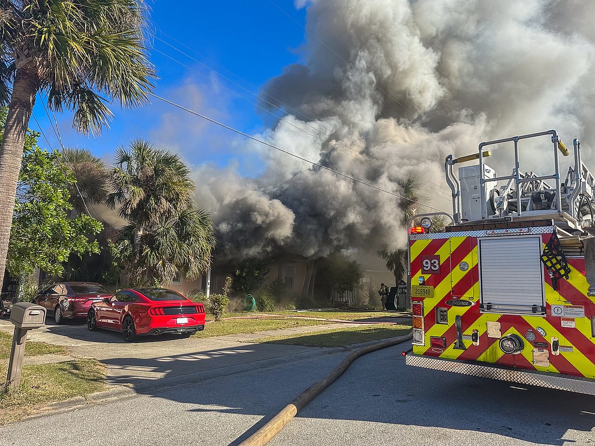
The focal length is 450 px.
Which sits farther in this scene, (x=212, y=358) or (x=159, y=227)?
(x=159, y=227)

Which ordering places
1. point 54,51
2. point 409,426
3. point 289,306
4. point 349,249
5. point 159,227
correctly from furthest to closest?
point 349,249, point 289,306, point 159,227, point 54,51, point 409,426

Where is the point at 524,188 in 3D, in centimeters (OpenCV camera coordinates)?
(338, -51, 662)

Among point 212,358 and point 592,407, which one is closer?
point 592,407

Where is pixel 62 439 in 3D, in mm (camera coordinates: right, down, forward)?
(-1906, 1759, 3615)

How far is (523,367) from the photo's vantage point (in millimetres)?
4191

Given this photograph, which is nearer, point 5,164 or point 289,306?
point 5,164

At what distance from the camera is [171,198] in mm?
13609

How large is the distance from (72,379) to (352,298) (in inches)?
831

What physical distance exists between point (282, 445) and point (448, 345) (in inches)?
84.4

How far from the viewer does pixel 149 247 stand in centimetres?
1317

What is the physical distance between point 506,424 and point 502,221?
2.10 meters

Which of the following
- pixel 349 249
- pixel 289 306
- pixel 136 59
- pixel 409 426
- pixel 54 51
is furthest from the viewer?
pixel 349 249

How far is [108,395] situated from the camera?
16.1ft

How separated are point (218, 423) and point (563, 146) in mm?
5111

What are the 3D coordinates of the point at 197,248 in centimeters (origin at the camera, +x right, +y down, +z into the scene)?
(-310, 78, 1375)

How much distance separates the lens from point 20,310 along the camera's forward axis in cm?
447

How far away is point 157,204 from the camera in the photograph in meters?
13.3

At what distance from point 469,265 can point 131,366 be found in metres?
4.86

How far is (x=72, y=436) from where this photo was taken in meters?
3.69

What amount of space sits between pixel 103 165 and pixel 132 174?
5879mm

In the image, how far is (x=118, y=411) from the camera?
4418 mm

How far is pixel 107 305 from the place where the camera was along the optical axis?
9.97 m
